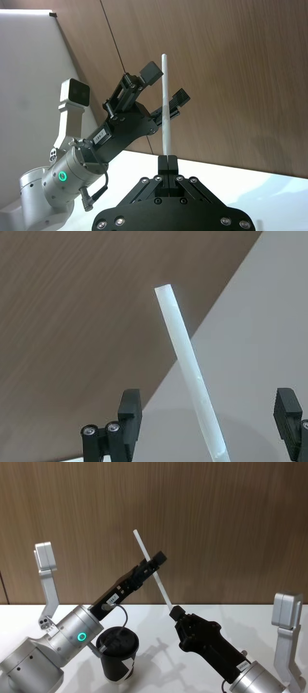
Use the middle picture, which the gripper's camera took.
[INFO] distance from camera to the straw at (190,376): 16 cm
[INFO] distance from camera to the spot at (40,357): 44 cm
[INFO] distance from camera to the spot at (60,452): 62 cm
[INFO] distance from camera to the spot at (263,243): 73 cm
